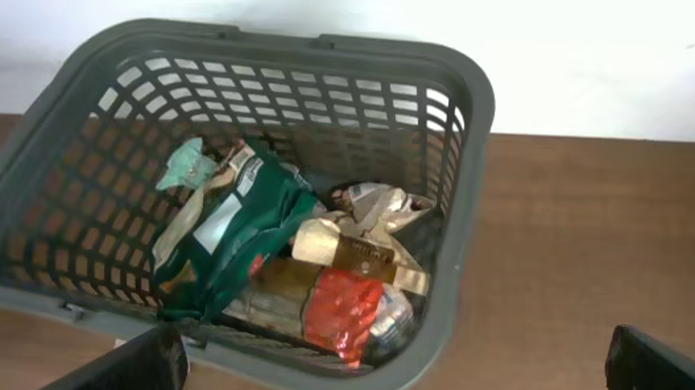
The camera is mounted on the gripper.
**Question:** The shiny red packet located at [340, 310]: how wide? No need to be exact. Reply in plain English.
**Answer:** Just about 3 inches.

**Question:** Guess how far the shiny red packet located at [340, 310] is from the lens. No need to be exact. Reply in plain English.
**Answer:** I'd say 18 inches.

